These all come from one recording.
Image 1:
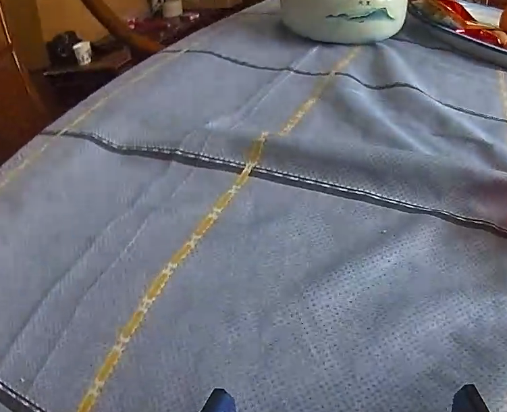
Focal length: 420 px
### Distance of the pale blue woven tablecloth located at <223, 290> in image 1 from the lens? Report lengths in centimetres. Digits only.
16.9

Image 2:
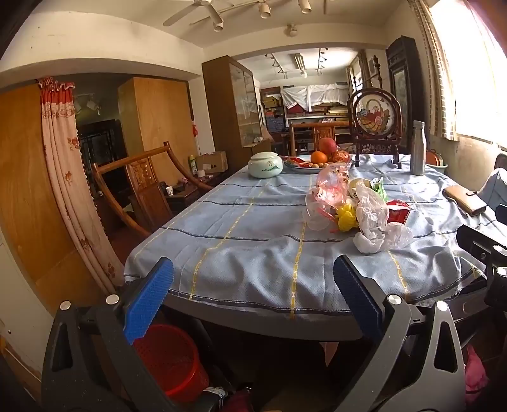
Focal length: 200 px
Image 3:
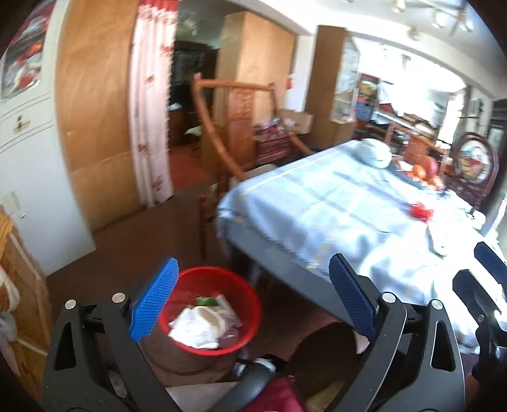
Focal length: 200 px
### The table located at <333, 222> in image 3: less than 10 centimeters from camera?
no

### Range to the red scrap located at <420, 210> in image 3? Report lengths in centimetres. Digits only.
35.6

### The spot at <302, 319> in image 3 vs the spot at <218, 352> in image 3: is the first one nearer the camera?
no

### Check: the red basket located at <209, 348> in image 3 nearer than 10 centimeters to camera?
no

